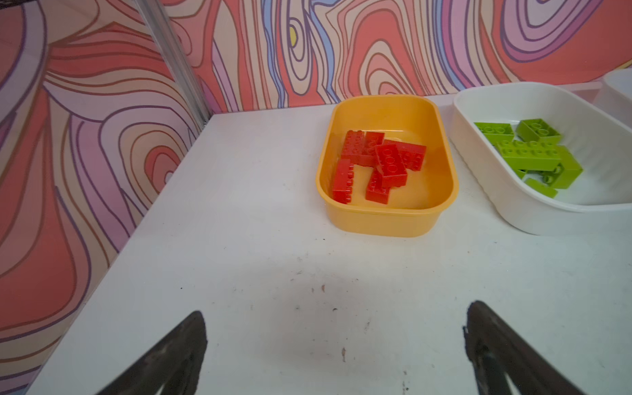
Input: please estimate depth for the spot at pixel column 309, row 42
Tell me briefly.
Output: Estimated at 49.3cm.
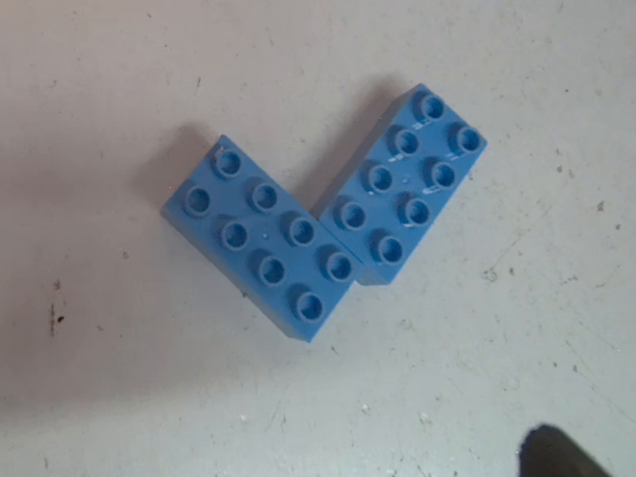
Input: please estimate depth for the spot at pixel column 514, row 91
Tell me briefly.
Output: Estimated at 25.7cm.
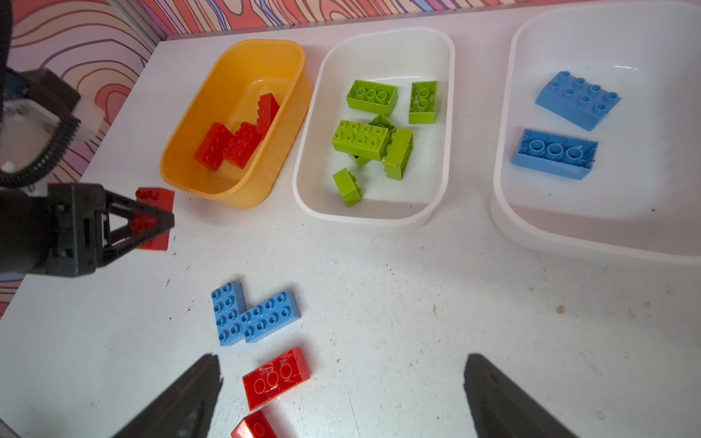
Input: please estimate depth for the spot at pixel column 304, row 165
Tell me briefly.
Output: Estimated at 30.5cm.
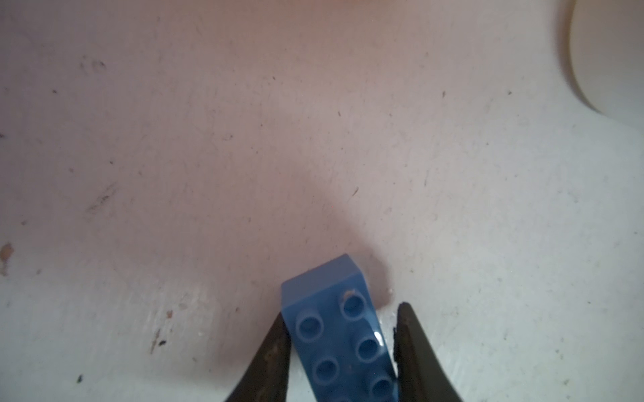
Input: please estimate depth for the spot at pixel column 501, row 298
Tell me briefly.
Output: Estimated at 11.4cm.
